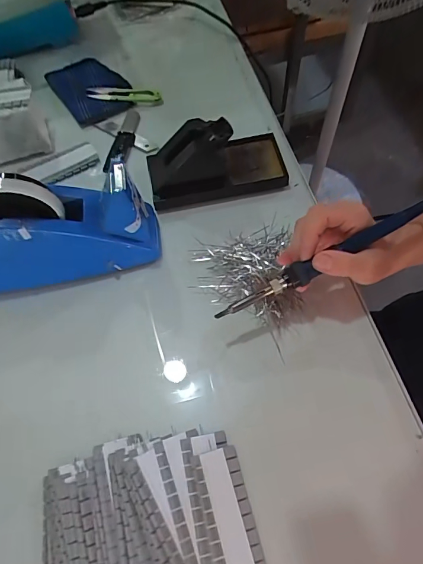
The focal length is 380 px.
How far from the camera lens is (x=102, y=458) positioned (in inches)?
12.70

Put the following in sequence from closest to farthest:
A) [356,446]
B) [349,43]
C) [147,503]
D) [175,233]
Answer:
[147,503]
[356,446]
[175,233]
[349,43]

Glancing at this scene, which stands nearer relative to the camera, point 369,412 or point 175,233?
point 369,412

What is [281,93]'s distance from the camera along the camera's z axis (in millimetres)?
1393

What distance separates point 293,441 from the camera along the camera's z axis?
1.109 ft

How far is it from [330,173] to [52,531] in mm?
1328

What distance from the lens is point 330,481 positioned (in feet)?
1.056

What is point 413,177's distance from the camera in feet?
5.161

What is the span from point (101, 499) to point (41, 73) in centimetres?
57.0

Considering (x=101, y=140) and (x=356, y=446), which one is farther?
(x=101, y=140)

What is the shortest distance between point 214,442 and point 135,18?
64.5cm

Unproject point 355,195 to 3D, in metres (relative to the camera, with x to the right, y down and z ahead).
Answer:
(0.545, -0.328, 1.443)

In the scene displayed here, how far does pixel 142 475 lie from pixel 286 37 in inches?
50.25

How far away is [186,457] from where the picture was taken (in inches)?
12.73

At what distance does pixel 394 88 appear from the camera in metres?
1.349

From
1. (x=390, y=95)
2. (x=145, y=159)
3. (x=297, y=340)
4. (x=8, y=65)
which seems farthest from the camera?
(x=390, y=95)

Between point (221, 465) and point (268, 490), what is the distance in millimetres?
43

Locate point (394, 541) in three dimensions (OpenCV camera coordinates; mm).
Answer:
(143, 202, 299)

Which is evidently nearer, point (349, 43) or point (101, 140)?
point (101, 140)

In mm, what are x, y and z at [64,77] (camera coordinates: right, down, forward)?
(-211, -294, 550)

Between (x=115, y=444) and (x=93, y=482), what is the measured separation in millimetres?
33

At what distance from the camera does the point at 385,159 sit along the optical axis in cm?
148.7

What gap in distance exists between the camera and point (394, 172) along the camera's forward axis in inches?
60.18
